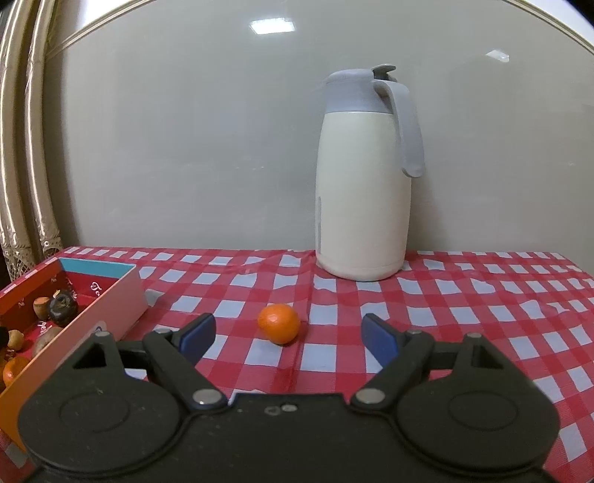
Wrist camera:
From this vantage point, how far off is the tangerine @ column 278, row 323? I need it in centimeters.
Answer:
23.5 centimeters
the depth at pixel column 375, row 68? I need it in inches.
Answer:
10.0 inches
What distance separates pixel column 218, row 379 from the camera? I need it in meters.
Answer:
0.209 meters
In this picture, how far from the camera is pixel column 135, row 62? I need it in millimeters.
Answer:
395 millimeters
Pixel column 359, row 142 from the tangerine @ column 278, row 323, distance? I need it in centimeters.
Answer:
21.2 centimeters
